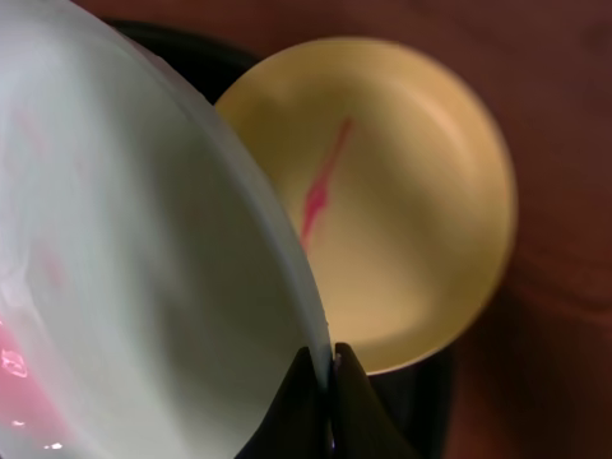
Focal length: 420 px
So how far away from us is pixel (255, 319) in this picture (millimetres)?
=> Depth: 99mm.
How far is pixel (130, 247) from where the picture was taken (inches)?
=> The camera is 4.0in from pixel (130, 247).
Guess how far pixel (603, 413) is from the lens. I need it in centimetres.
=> 30.8cm.
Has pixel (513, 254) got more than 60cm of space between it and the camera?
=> No.
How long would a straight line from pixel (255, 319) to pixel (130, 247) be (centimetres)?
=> About 3.6cm, straight-line.
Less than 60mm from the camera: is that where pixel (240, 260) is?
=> No.
